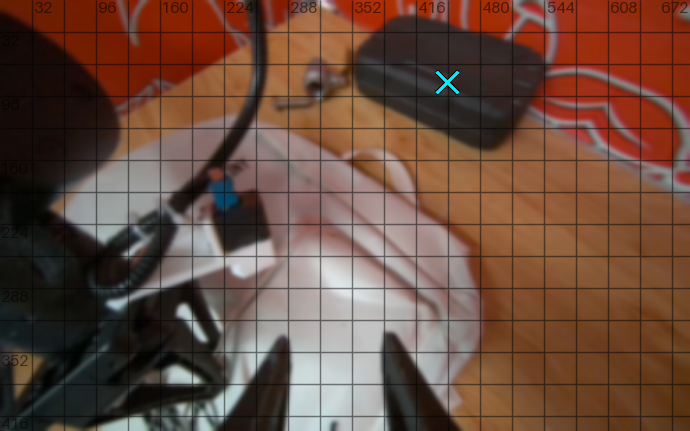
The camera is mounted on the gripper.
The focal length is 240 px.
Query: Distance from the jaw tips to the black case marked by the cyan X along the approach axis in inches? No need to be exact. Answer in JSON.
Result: {"result_in": 11}
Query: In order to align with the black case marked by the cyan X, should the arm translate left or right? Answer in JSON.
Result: {"result": "right"}
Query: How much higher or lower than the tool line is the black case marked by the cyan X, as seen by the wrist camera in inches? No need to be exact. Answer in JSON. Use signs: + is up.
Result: {"up_in": 3}
